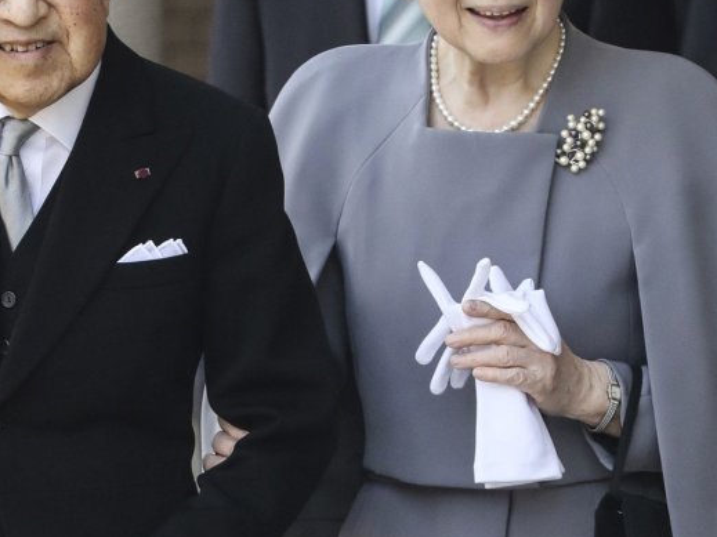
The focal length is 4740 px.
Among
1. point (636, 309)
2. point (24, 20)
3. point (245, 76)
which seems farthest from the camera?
point (245, 76)

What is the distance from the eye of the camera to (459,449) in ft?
20.1

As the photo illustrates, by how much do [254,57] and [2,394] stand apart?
3244 millimetres

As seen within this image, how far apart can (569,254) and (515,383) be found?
0.35 meters

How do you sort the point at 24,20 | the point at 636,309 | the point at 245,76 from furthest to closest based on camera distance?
the point at 245,76, the point at 636,309, the point at 24,20

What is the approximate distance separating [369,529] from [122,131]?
98 centimetres

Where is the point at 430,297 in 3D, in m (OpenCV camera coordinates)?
(0.09, 0.04, 6.14)

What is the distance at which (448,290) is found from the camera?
6107 mm

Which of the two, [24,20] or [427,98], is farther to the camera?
[427,98]

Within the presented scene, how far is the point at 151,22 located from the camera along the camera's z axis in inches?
370

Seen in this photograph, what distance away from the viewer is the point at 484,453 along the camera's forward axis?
586 centimetres

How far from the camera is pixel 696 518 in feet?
19.6

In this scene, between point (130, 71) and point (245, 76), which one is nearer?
point (130, 71)

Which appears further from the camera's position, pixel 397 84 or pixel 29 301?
pixel 397 84

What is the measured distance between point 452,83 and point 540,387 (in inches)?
27.8

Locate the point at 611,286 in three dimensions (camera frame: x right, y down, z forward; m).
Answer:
(0.32, 0.02, 6.05)

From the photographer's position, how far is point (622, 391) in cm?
600

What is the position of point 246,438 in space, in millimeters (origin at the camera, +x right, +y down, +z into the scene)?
(-127, 192, 5364)

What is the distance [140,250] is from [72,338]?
0.46 feet

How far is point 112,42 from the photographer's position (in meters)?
5.59

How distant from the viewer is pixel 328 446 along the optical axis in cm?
548

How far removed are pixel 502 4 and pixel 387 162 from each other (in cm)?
39

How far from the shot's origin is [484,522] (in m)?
6.12
